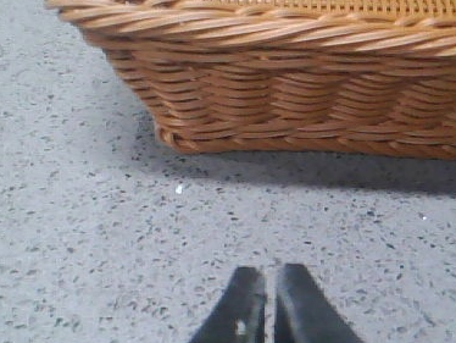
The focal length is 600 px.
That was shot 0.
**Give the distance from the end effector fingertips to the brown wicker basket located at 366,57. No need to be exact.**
100 mm

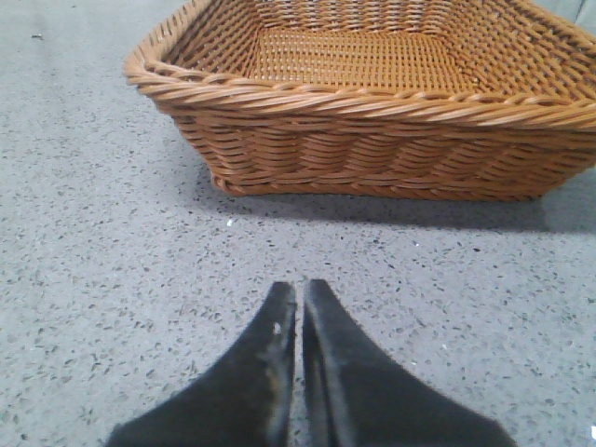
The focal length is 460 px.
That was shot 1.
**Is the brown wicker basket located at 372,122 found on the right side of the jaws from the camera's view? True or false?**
True

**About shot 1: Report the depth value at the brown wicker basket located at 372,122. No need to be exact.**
184 mm

